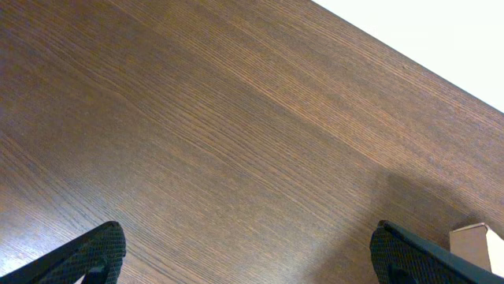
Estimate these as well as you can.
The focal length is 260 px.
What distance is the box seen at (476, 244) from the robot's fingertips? Approximately 361 mm.
